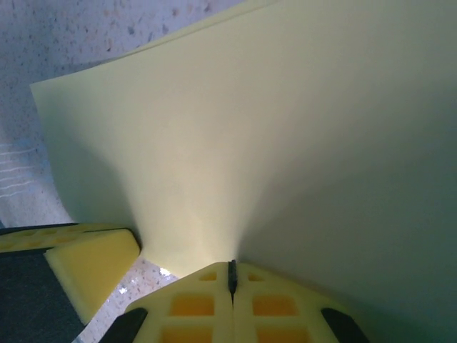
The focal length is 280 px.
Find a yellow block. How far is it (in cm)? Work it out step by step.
Pixel: (89, 264)
Endpoints: (64, 288), (137, 246)
Apparent size = √((137 - 64)² + (288 - 246)²) = 84 px
True size ≈ 3.6 cm
Distance from the camera = focal length · true size / apparent size = 280 · 3.6 / 84 = 12.0 cm
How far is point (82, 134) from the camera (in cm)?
15.9
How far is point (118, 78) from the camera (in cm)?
12.0
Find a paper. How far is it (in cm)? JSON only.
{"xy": [278, 137], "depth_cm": 7.4}
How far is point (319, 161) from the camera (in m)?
0.07
